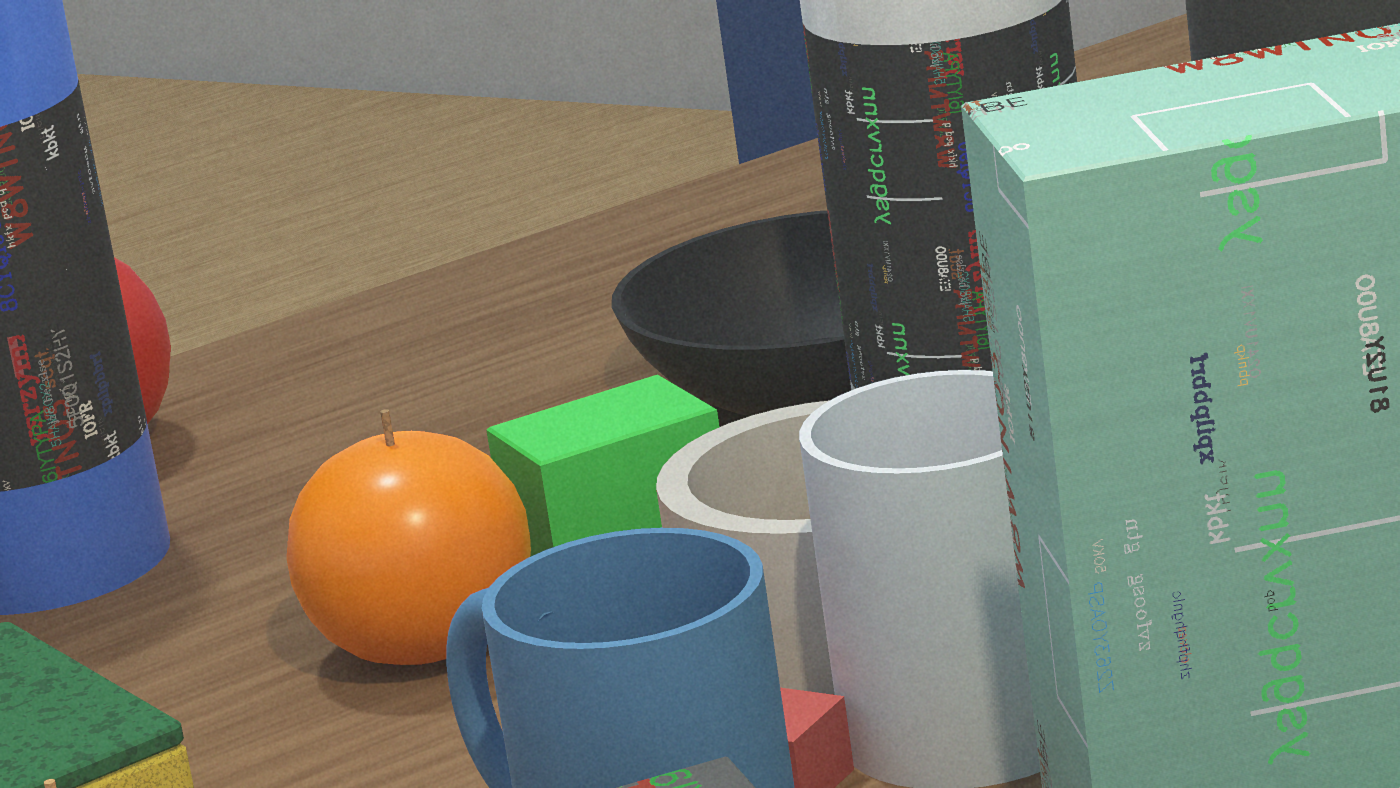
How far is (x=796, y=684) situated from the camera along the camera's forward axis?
1103mm

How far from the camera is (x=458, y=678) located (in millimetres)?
1010

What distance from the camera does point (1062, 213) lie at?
2.784ft

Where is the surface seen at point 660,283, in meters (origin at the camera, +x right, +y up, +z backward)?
(-0.013, 0.036, -1.333)

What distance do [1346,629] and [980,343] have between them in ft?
0.94

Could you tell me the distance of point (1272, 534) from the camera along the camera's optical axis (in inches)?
34.71

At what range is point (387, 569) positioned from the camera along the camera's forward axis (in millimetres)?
1120

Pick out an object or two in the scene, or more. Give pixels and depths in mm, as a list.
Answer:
- mug (921, 580): 1019 mm

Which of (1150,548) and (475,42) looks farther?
(475,42)

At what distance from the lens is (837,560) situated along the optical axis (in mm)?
1032

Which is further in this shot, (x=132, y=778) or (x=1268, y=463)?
(x=132, y=778)

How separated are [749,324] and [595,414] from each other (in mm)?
161

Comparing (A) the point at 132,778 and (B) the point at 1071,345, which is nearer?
(B) the point at 1071,345

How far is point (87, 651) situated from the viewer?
1197mm

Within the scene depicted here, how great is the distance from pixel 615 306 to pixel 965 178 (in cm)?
18.5

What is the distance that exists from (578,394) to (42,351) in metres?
0.20

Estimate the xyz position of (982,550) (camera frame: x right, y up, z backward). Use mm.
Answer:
(70, -39, -1017)

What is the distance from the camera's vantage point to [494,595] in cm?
96.0
